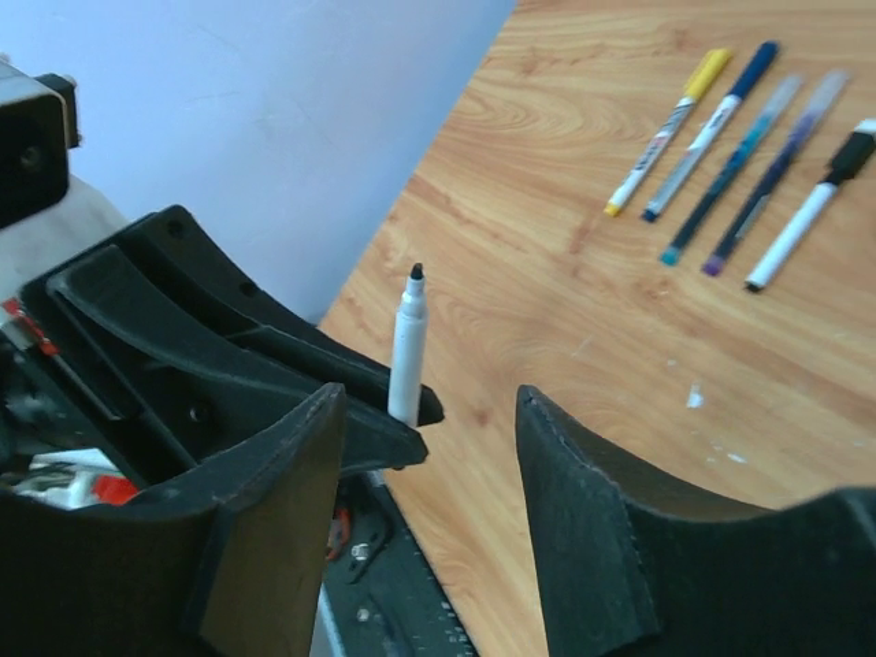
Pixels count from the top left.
Q: Would it be a mistake to say the white pen near [412, 318] is farther from the camera than the yellow-ended pen near [716, 60]?
A: Yes
Q: Drawing a vertical divider line midway between the yellow-ended pen near [716, 60] and the white pen near [412, 318], which side of it is the white pen near [412, 318] on, right or left?
A: Left
Q: In image terms, which way, left or right, should the gripper shift to go from the yellow-ended pen near [716, 60] over to the white pen near [412, 318]?
A: Left
